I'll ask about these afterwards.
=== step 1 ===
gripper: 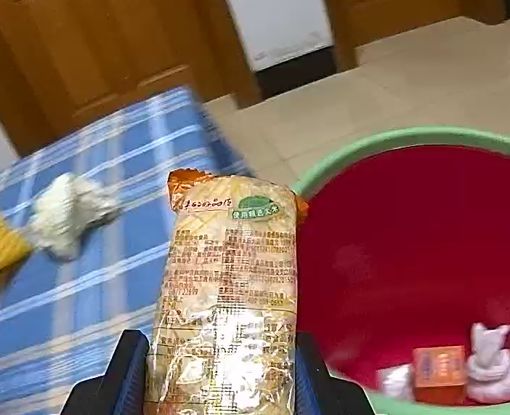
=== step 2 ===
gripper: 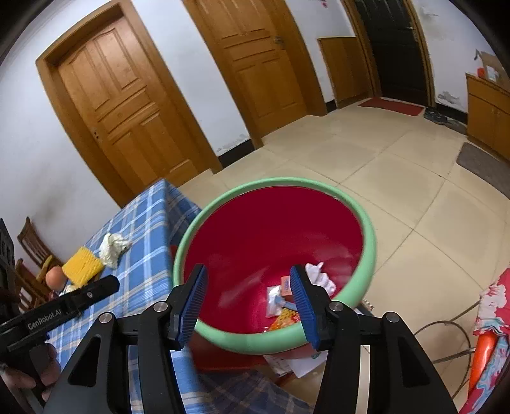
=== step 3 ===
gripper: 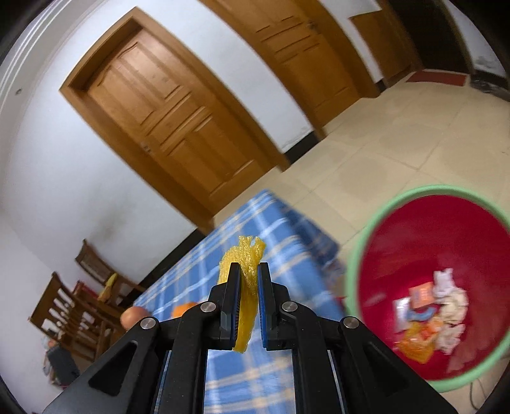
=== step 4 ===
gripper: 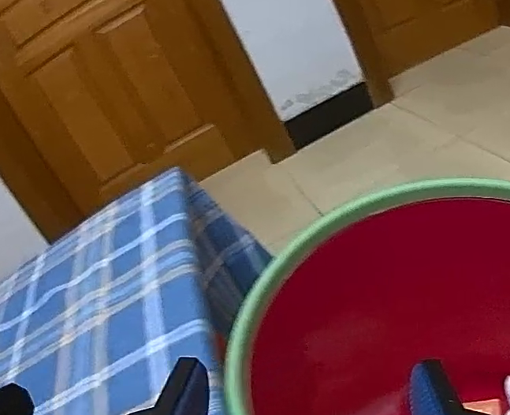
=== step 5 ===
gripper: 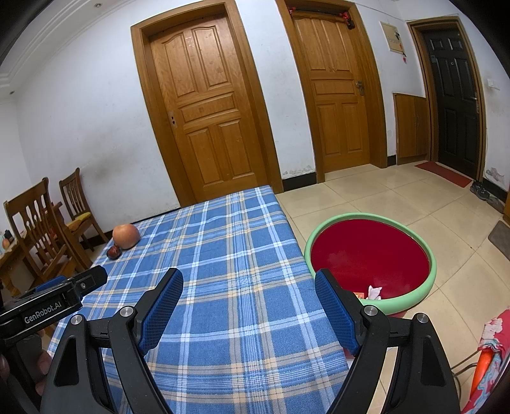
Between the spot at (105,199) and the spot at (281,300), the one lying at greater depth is the spot at (105,199).
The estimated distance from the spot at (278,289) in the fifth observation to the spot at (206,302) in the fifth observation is 10 cm.
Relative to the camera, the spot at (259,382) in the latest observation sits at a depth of 15 cm.
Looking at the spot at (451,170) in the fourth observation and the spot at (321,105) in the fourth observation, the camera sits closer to the spot at (451,170) in the fourth observation.
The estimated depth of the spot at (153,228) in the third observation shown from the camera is 163 cm.
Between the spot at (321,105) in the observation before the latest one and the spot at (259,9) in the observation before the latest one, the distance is 43 cm.
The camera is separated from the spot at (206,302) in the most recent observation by 26 cm.
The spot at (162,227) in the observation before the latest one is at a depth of 42 cm.
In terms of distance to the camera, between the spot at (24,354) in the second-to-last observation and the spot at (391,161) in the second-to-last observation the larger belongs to the spot at (391,161) in the second-to-last observation.
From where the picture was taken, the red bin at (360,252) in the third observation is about 20 cm away.
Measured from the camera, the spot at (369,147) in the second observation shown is 116 cm away.
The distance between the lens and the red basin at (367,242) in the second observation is 15 cm.
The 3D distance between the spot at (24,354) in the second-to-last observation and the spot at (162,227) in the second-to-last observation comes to 17 cm.
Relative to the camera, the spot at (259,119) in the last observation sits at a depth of 152 cm.
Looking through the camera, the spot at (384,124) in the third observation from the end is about 112 cm away.
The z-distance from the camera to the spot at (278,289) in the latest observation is 25 cm.
